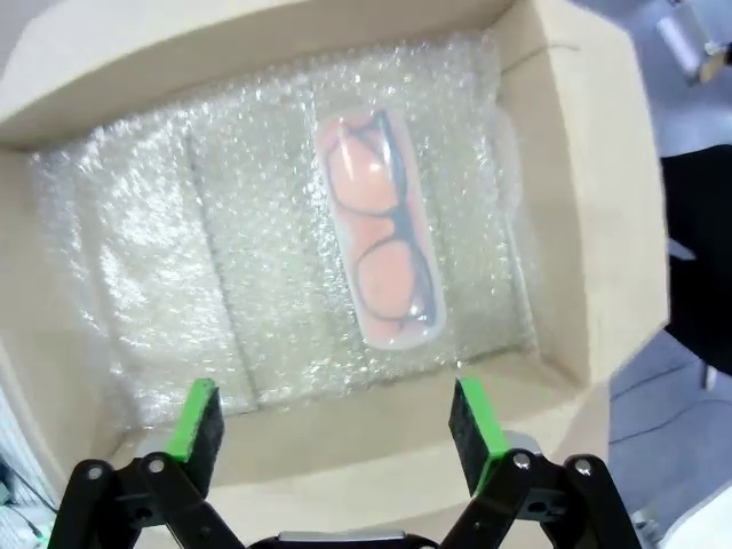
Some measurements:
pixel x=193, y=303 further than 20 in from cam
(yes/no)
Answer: no
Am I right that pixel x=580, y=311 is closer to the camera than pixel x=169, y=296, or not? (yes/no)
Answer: yes
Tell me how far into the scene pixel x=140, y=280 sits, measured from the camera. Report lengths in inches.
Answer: 10.9
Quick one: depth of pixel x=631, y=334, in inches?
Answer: 9.5
